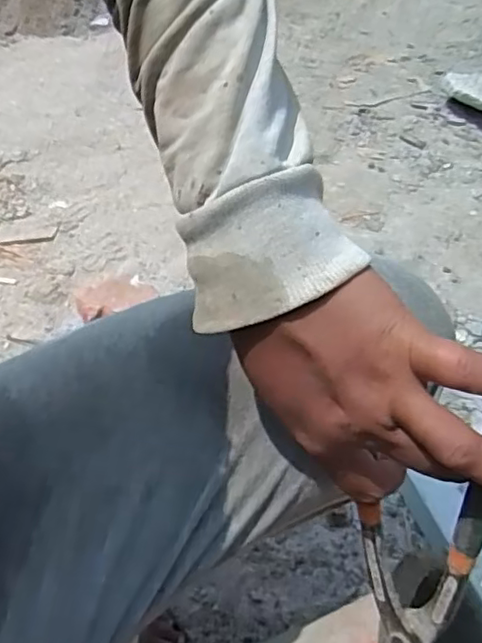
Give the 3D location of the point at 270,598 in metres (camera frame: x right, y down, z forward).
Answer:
(0.032, 0.280, 0.668)

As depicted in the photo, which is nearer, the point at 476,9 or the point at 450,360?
the point at 450,360

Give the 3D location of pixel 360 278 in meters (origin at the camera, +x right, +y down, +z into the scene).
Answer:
(0.053, -0.019, 0.270)

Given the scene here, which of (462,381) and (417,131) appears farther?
(417,131)

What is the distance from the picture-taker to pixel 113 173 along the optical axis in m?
1.161

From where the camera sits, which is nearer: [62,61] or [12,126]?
[12,126]

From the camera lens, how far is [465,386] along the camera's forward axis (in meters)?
0.247

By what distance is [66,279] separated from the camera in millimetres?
997

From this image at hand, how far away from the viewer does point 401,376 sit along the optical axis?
0.260 m

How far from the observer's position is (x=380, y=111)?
1336mm

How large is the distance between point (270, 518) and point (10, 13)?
65.90 inches

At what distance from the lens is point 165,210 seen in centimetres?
108.2

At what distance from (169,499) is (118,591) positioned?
5.7 cm

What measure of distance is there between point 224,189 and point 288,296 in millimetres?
53

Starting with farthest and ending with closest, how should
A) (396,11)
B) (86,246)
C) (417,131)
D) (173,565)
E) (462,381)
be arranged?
(396,11), (417,131), (86,246), (173,565), (462,381)

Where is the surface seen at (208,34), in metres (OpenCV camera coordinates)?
(-0.014, -0.123, 0.255)

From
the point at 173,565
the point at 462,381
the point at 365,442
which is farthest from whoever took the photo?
the point at 173,565

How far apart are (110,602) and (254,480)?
0.342ft

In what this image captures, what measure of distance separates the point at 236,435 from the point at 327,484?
0.215ft

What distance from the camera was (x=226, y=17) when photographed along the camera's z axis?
25.8cm

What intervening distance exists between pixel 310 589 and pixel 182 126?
21.67 inches

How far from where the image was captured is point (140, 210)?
3.570 ft

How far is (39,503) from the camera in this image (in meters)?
0.377
